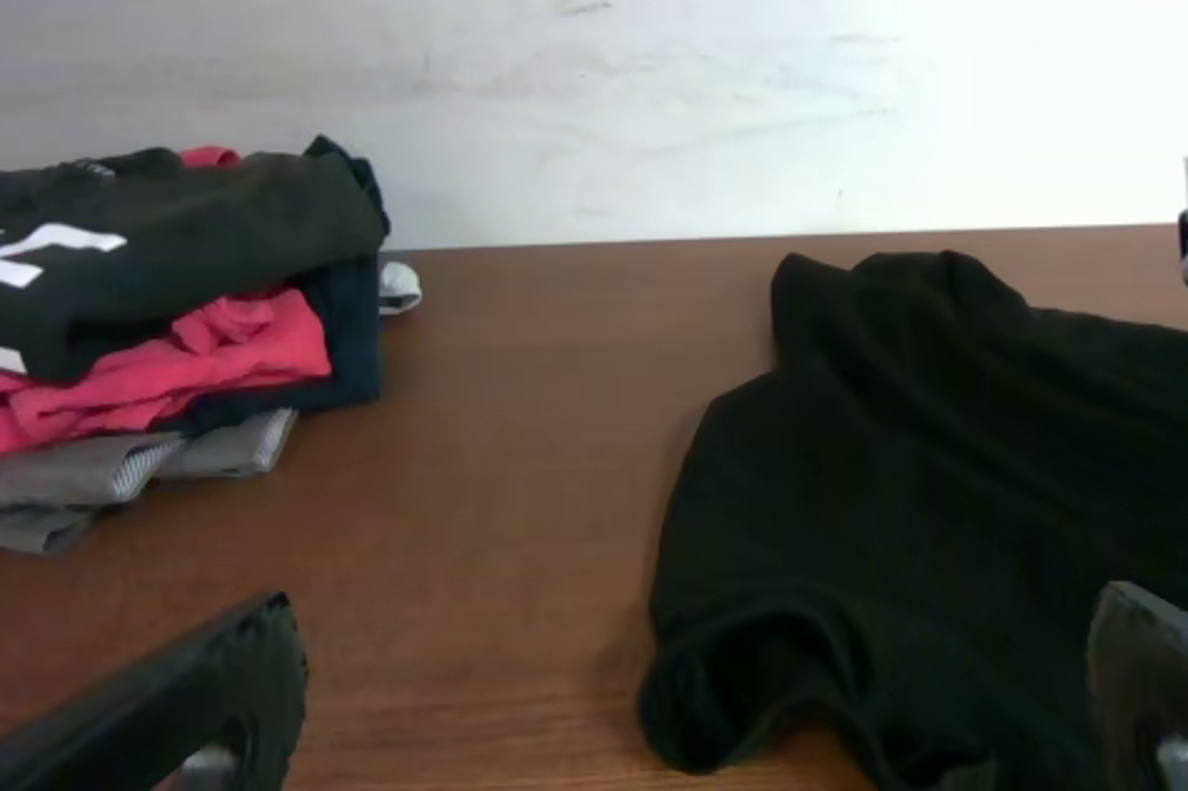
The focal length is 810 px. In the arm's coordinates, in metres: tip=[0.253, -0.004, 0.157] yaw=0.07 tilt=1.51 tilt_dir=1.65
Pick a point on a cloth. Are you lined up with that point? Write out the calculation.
Cloth: at (63, 255)
Where the gripper would land if lowered straight down: below the image
Error right in the image ≈ -0.273 m
Error up in the image ≈ 0.247 m
Image right, in the arm's axes = (cos(yaw), sin(yaw)) = (cos(0.07), sin(0.07)) = (0.998, 0.070)
Image up, in the arm's axes = (-sin(yaw), cos(yaw)) = (-0.070, 0.998)
Move = error right × image right + error up × image up = -0.273 × (0.998, 0.070) + 0.247 × (-0.070, 0.998) = (-0.290, 0.227) m
Goal = tip + move = (0.253, -0.004) + (-0.290, 0.227) = (-0.037, 0.223) m
Length of the move = √((-0.290)² + 0.227²) = 0.368 m
Lined up (within 0.02 m)? 0.368 ≥ 0.02, so no
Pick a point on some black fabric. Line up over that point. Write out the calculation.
Black fabric: at (984, 455)
Where the gripper would land if lowered straight down: below the image
Error right in the image ≈ 0.130 m
Error up in the image ≈ 0.240 m
Image right, in the arm's axes = (cos(yaw), sin(yaw)) = (cos(0.07), sin(0.07)) = (0.998, 0.070)
Image up, in the arm's axes = (-sin(yaw), cos(yaw)) = (-0.070, 0.998)
Move = error right × image right + error up × image up = 0.130 × (0.998, 0.070) + 0.240 × (-0.070, 0.998) = (0.113, 0.249) m
Goal = tip + move = (0.253, -0.004) + (0.113, 0.249) = (0.366, 0.245) m
Length of the move = √(0.113² + 0.249²) = 0.273 m
Lined up before moving (within 0.02 m)? 0.273 ≥ 0.02, so no
